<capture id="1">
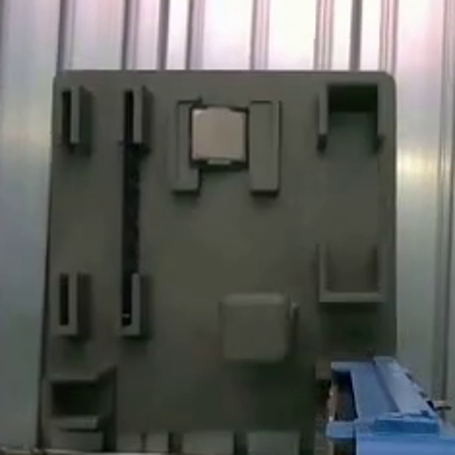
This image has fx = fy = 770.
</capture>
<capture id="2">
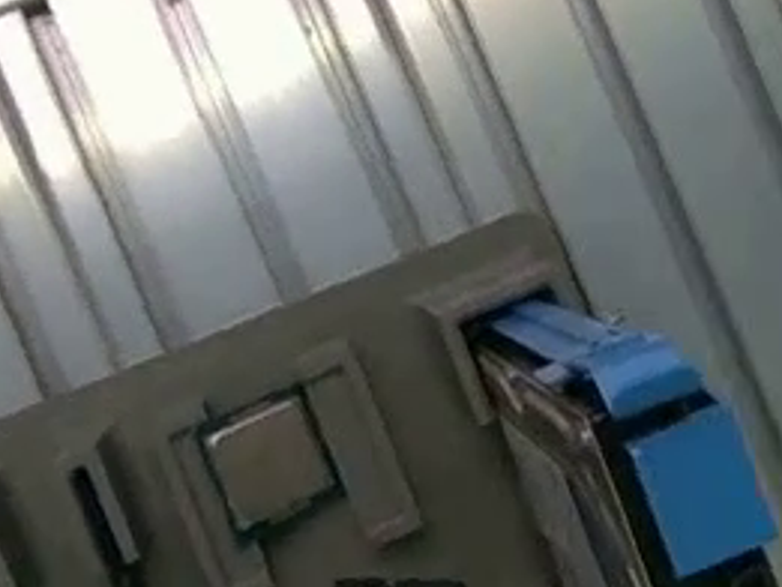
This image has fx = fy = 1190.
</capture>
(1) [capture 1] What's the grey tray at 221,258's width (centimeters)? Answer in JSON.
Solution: {"answer_cm": 20.8}
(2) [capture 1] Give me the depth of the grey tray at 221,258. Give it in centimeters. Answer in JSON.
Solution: {"answer_cm": 46.3}
